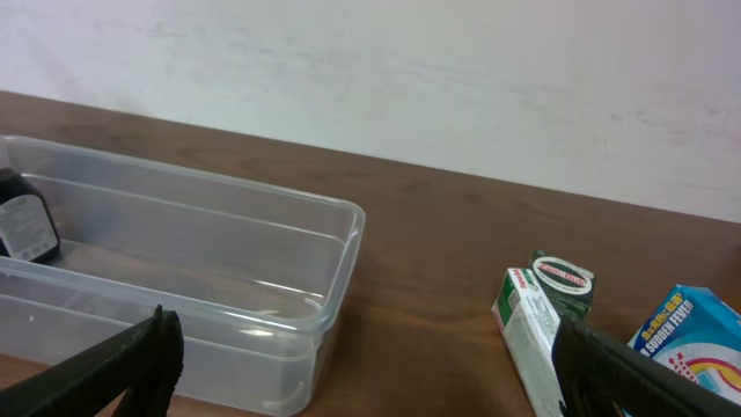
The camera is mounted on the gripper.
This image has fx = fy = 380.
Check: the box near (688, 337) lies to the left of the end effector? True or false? False
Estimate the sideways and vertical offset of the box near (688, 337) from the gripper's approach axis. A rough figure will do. Right by 8 inches / down by 4 inches
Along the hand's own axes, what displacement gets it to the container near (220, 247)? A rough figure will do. Left by 5 inches / down by 4 inches / forward by 9 inches
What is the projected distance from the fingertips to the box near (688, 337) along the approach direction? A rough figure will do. 4 inches
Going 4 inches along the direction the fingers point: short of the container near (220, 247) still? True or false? True
